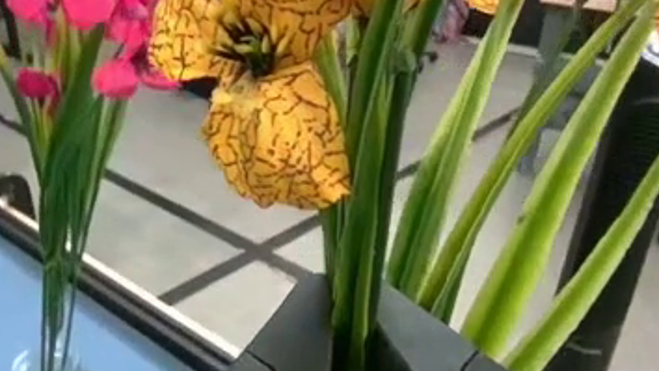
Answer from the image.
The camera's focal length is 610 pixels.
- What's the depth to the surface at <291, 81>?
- Around 0.09 m.
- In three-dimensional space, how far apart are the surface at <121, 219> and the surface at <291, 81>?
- Around 2.59 m.
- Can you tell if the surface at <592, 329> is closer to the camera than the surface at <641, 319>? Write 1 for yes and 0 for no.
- 1
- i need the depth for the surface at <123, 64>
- Around 0.20 m.
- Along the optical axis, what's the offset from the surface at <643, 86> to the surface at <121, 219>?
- Around 1.46 m.
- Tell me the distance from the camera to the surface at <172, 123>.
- Around 3.56 m.
